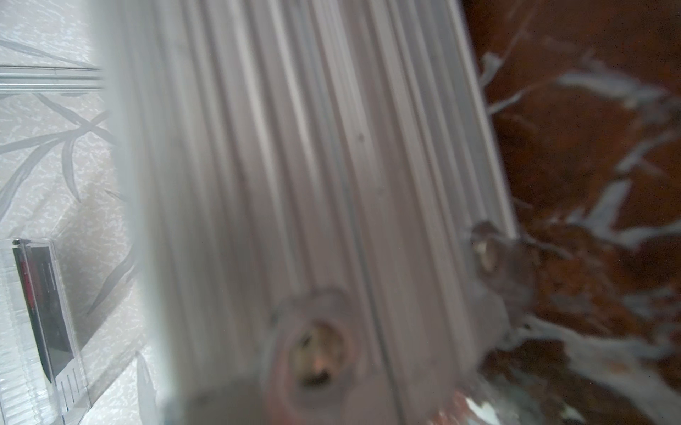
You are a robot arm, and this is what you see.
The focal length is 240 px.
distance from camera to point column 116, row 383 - 522 mm
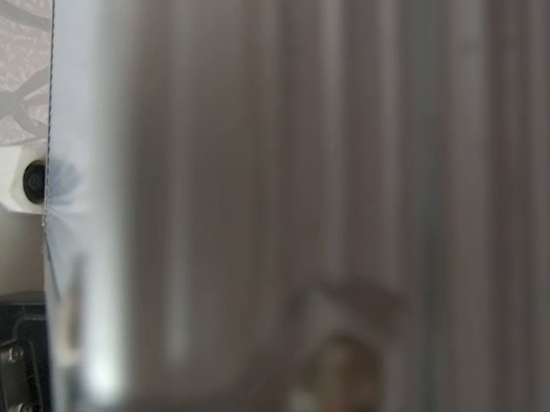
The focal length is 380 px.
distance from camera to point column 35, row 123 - 578 mm
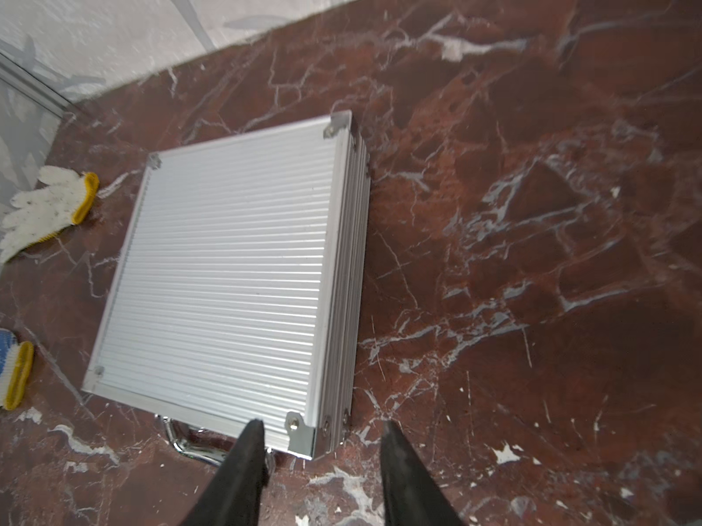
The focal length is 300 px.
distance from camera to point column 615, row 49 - 233 mm
